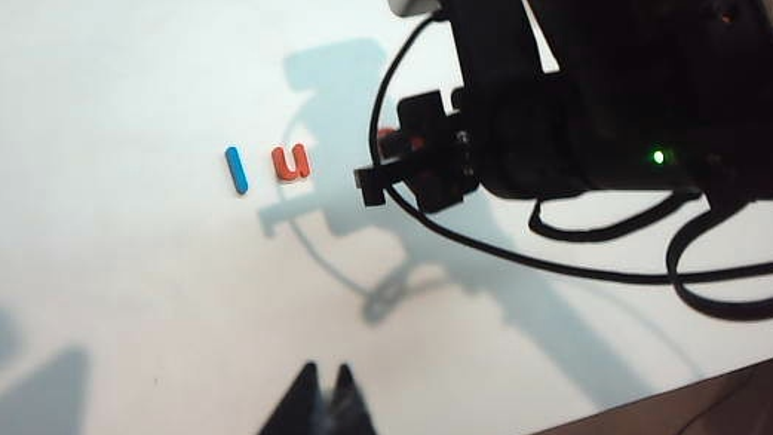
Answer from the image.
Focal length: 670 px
<question>Side of the tiny blue magnet at <232, 153> with respect to the end effector: left or right?</question>
<answer>left</answer>
<question>How far forward until the jaws are level with the tiny blue magnet at <232, 153>? Roughly is fine.</question>
<answer>about 31 centimetres</answer>
